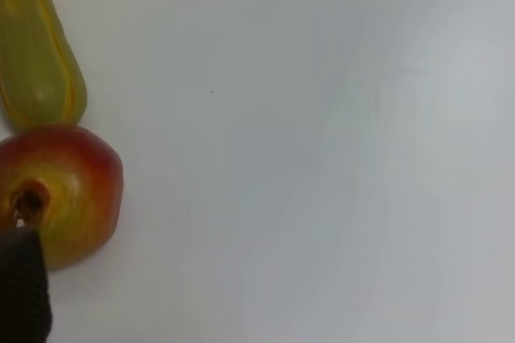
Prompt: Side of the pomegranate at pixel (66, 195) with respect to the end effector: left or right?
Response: left

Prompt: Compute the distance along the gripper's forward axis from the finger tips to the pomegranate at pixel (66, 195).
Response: 19.5 centimeters

